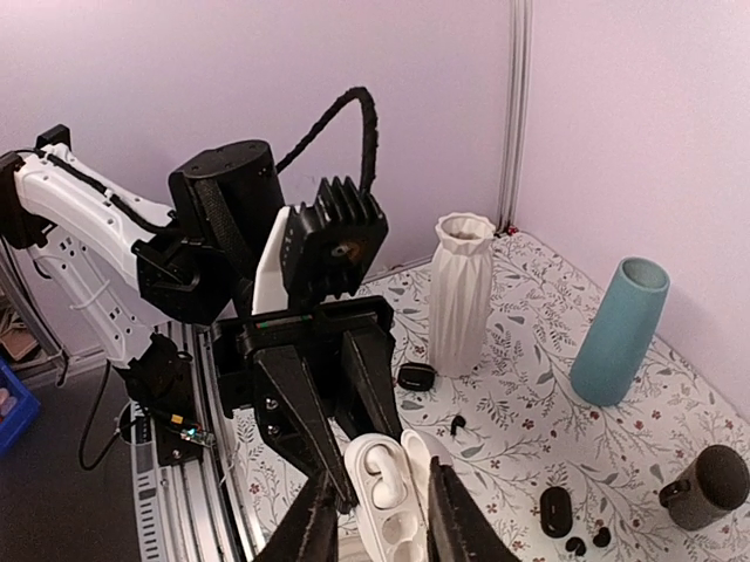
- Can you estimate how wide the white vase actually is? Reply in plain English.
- The white vase measures 0.076m across.
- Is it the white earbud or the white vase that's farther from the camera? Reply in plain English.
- Between the white earbud and the white vase, the greater distance from the camera belongs to the white vase.
